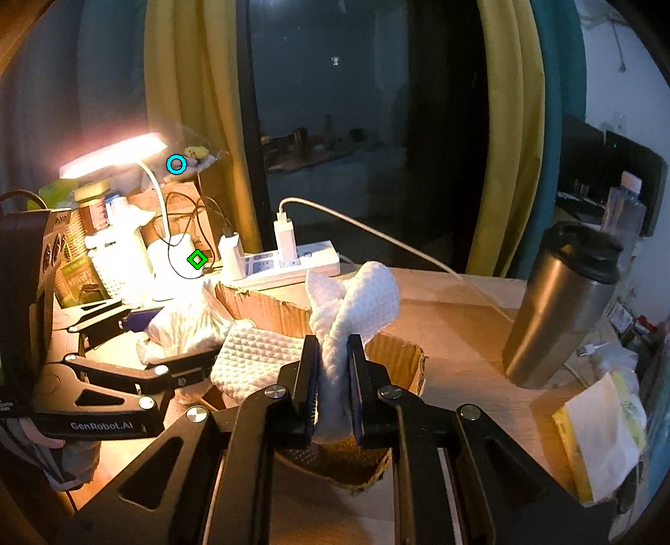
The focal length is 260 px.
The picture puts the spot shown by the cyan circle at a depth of 39.1 centimeters.
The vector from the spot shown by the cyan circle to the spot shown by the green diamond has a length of 18.9 centimeters.
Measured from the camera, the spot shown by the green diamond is 42.6 centimeters away.
